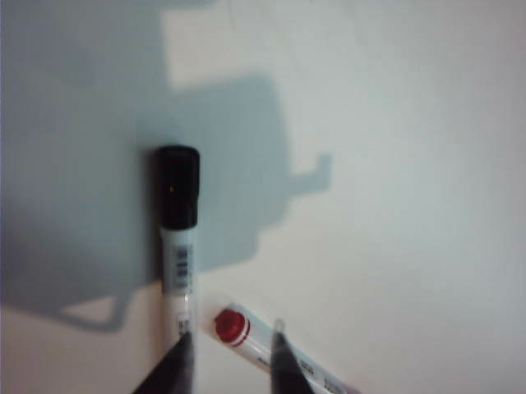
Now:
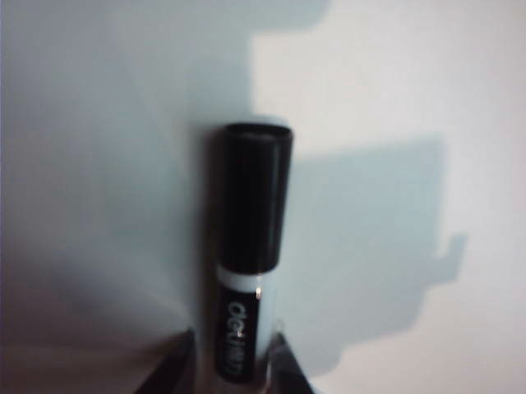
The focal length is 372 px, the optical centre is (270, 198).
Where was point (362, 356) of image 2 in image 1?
[284, 284]
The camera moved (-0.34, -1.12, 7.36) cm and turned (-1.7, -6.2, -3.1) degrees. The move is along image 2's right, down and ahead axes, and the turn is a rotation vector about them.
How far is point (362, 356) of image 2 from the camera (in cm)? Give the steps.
Match in image 1: (284, 284)
Lens distortion: small
Without the rotation = (284, 284) rotated by (1.7, 6.2, 3.1) degrees = (320, 275)
Shift in y = 275 − 356 = -81 px
Pixels from centre = 275 − 198 = 77 px
Depth = (focal length × move down − pixels from centre × move ahead) ÷ shift = (372 × (-1.12) − 77 × 7.36) ÷ (-81) = (-416.64 − 566.72) ÷ (-81) = -983.36 ÷ (-81) = 12.1 cm
